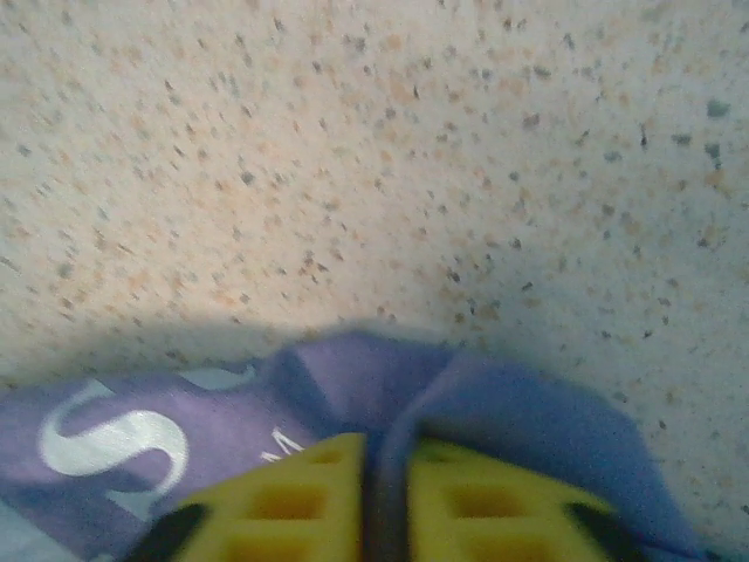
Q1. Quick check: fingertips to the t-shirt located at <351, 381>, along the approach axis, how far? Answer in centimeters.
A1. 1.4cm.

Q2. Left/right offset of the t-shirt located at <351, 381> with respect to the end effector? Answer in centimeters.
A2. Left: 0.7cm.

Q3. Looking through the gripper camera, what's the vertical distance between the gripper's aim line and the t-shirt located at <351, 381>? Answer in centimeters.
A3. Up: 0.8cm.

